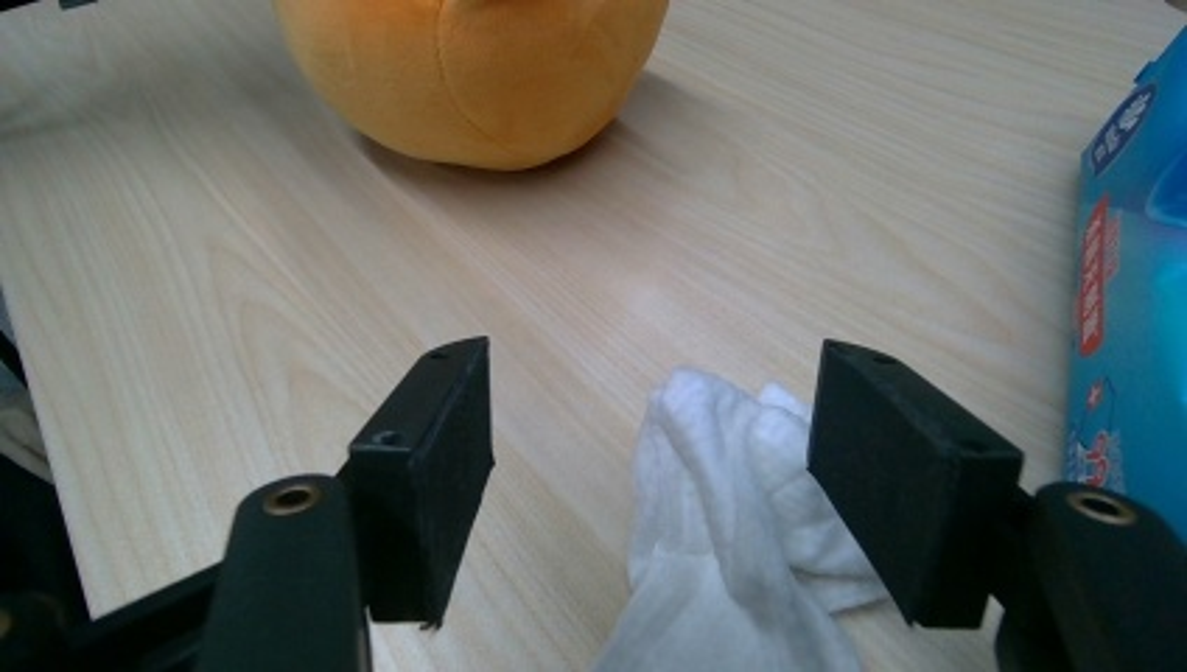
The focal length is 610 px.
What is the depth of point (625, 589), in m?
0.14
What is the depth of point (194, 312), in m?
0.21
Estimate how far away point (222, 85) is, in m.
0.32
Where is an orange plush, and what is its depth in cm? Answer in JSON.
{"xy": [480, 82], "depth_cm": 18.7}
